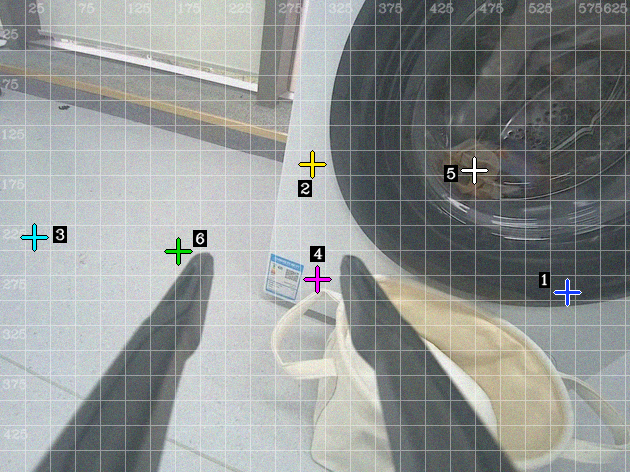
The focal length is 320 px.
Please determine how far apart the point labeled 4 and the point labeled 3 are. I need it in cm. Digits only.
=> 75.5
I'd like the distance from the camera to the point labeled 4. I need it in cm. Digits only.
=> 63.6
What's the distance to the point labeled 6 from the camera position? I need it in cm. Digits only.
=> 82.1
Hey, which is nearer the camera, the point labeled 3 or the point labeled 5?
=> point labeled 5
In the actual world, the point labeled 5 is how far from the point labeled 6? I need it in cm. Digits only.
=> 69.1
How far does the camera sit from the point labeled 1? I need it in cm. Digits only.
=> 45.3
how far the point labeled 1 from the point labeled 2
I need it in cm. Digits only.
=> 38.6
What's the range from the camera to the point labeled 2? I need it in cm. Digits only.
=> 48.7
